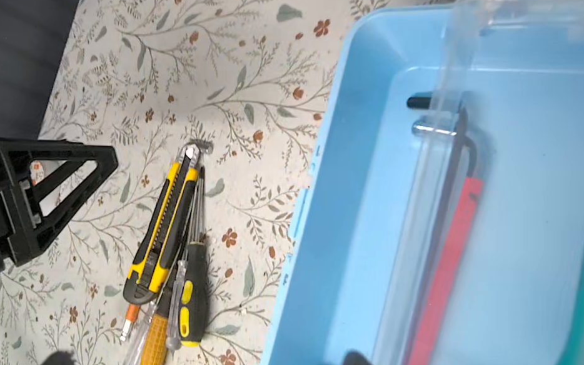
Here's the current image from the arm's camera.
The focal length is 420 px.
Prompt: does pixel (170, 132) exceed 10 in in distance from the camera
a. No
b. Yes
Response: b

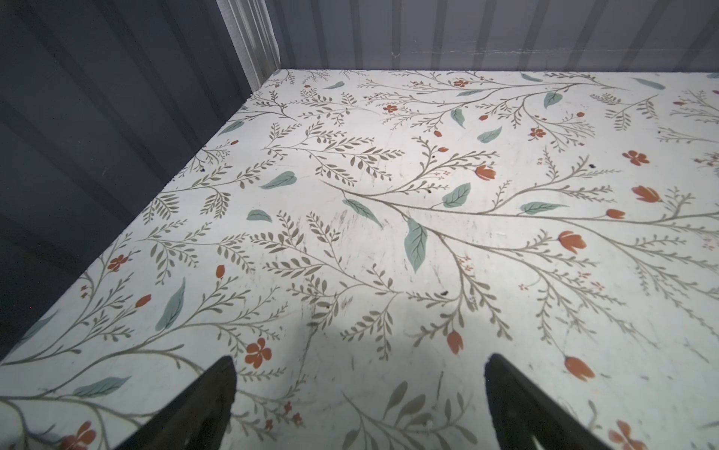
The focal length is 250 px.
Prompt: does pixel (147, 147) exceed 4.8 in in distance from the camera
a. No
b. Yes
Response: b

